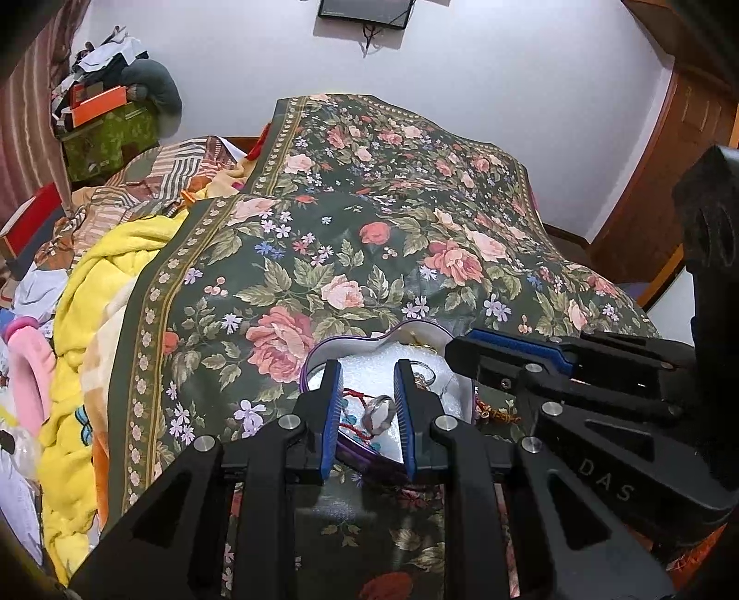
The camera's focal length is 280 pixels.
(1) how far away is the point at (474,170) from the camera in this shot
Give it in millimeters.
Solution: 658
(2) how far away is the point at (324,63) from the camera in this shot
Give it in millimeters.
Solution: 1008
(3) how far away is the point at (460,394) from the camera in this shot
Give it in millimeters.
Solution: 155
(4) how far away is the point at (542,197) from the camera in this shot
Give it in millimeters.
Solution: 1652
